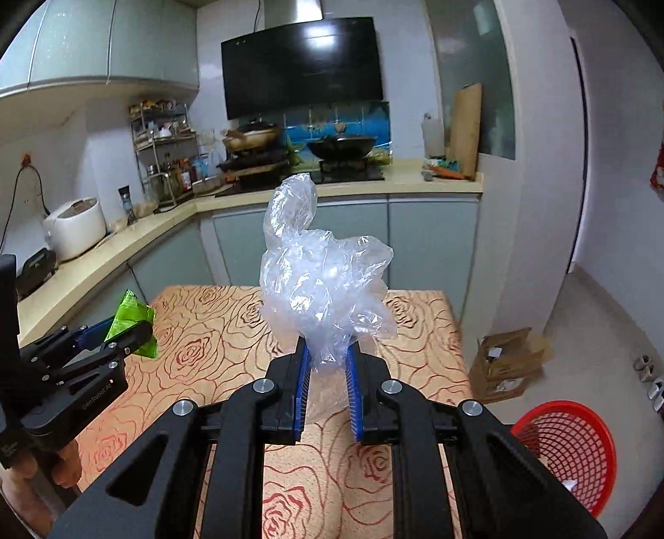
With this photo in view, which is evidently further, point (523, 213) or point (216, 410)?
point (523, 213)

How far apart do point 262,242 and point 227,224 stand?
0.170 m

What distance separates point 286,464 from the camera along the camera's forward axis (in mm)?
217

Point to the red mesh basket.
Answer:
(576, 444)

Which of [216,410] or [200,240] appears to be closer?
[216,410]

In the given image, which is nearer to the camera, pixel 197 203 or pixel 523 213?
pixel 523 213

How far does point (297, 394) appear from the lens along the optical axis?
0.075m

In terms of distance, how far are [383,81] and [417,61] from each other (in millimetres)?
247

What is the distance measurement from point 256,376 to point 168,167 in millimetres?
1232

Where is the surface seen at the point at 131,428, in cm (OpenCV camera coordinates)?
(-27.8, 22.1, 23.2)

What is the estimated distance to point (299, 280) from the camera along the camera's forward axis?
0.372 feet

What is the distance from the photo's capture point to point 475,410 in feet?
0.203

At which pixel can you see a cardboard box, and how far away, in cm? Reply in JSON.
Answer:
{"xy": [509, 359], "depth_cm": 77.0}

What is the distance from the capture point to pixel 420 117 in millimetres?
1222

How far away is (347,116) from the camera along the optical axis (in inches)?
49.76

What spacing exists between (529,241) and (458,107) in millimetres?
654

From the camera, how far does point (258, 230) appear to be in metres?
1.033

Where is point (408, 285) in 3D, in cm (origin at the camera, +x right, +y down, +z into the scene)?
(33.2, 6.7, 110.0)

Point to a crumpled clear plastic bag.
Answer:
(321, 283)

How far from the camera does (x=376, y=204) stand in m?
0.948
